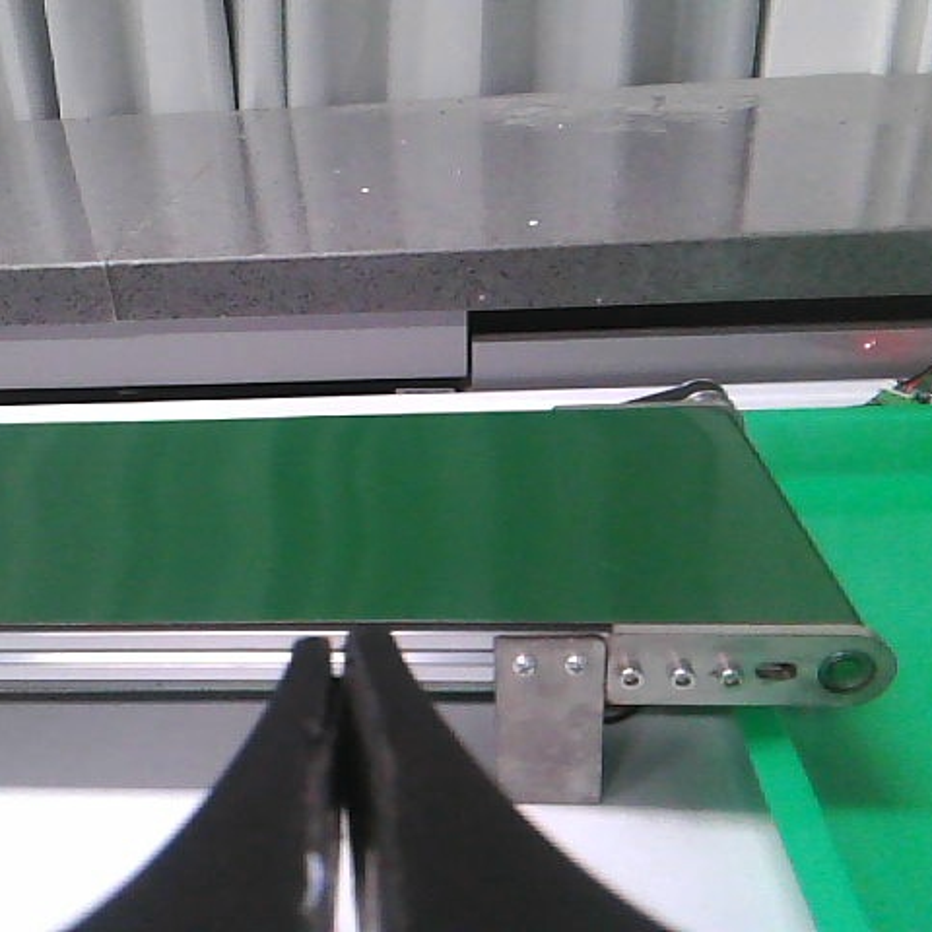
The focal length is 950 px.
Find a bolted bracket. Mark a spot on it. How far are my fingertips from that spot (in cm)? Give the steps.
Where the fingertips would meet: at (358, 705), depth ≈ 11.7 cm
Bolted bracket: at (548, 674), depth ≈ 29.8 cm
Forward = object depth − fingertip depth = 29.8 − 11.7 = 18.1 cm
Right of the fingertips ≈ 6.4 cm
Down from the fingertips ≈ 4.0 cm
Total distance = √(forward² + right² + down²) = √(18.1² + 6.4² + 4.0²) = 19.6 cm
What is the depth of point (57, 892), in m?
0.304
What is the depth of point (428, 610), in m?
0.305
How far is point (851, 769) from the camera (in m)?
0.323
